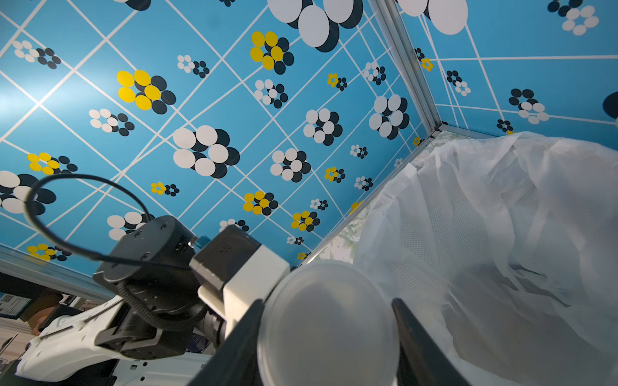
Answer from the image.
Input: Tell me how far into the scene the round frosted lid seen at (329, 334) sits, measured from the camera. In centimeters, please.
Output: 8.1
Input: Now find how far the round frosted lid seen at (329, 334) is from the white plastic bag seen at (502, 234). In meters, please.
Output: 0.338
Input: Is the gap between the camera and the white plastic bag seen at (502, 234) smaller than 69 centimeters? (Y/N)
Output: Y
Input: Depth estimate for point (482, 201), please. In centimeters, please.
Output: 27.6
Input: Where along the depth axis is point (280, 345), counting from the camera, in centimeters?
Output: 7.9
